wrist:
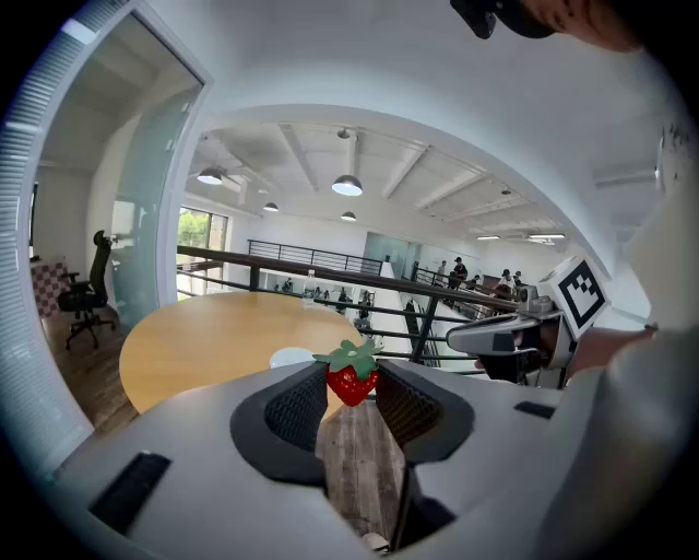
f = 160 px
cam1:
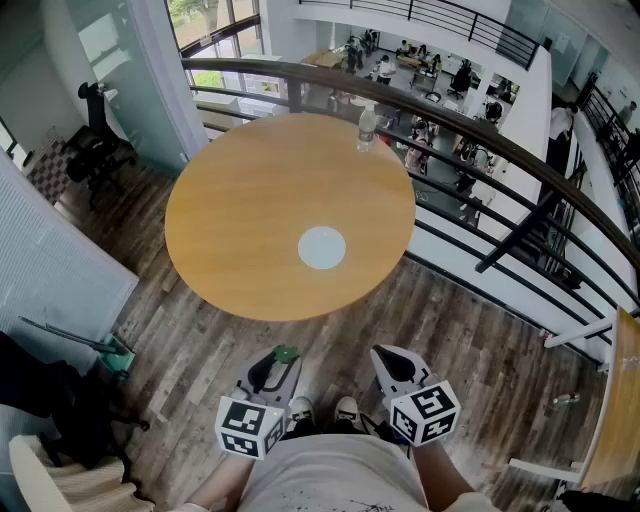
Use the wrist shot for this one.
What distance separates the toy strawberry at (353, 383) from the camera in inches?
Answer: Seen from the camera, the toy strawberry at (353, 383) lies at a depth of 3.9 inches.
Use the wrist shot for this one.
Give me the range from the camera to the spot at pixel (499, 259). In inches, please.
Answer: The z-distance from the camera to the spot at pixel (499, 259) is 212.7 inches.
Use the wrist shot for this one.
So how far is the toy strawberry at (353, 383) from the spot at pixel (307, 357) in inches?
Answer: Measured in 3D, the distance from the toy strawberry at (353, 383) to the spot at pixel (307, 357) is 19.5 inches.
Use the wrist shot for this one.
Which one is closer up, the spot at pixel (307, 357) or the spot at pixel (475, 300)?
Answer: Measured from the camera, the closer of the spot at pixel (307, 357) and the spot at pixel (475, 300) is the spot at pixel (307, 357).
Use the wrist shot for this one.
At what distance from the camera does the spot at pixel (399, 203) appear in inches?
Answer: The camera is separated from the spot at pixel (399, 203) by 249.4 inches.
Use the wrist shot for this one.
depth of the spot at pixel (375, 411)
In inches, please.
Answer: The distance between the camera and the spot at pixel (375, 411) comes out to 43.0 inches.
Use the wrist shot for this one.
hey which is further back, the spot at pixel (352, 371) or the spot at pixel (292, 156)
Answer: Measured from the camera, the farther of the spot at pixel (352, 371) and the spot at pixel (292, 156) is the spot at pixel (292, 156).
